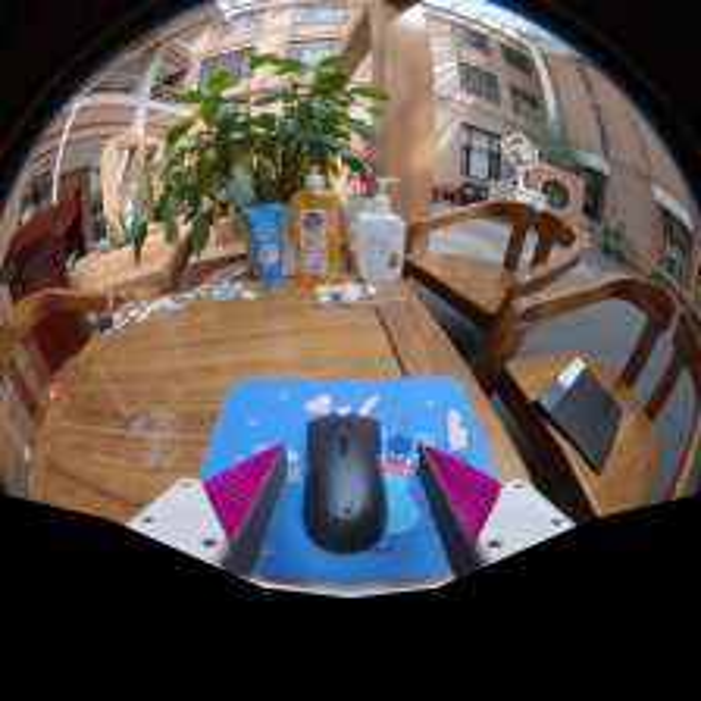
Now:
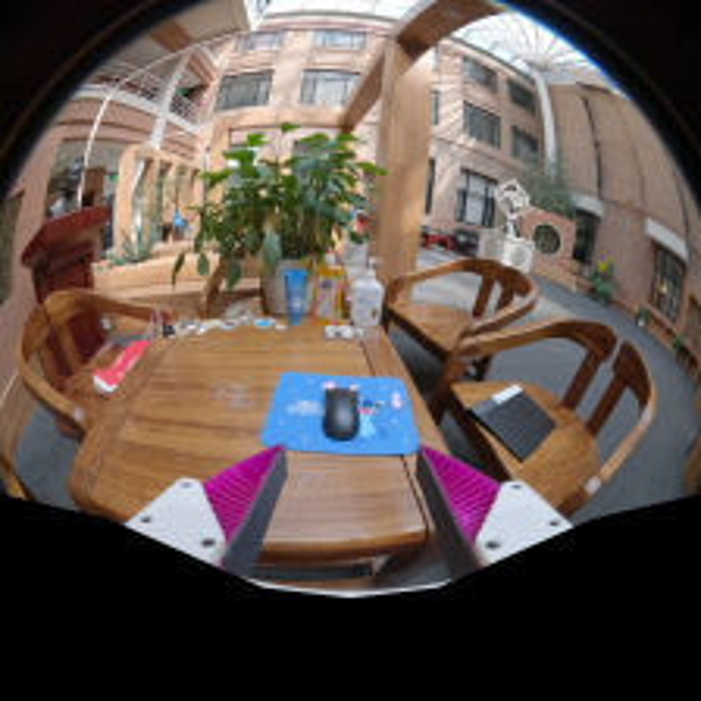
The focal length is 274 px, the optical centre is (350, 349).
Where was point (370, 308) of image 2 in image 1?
[387, 253]
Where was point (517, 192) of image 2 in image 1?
[524, 145]
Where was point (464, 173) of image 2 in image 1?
[466, 129]
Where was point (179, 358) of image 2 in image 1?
[106, 364]
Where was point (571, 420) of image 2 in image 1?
[632, 404]
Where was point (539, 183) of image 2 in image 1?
[544, 139]
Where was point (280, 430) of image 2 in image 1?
hidden
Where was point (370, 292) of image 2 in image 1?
[385, 228]
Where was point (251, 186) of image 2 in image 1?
[217, 128]
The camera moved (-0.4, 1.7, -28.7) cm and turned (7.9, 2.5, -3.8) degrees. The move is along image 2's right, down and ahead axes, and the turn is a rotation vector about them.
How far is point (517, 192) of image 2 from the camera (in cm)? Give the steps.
Same point in image 1: (524, 145)
Lens distortion: too large to triangulate
Depth by eye ≈ 434.0 cm
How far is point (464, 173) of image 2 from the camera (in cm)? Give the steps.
Same point in image 1: (466, 129)
Lens distortion: too large to triangulate
Depth by eye ≈ 624.4 cm
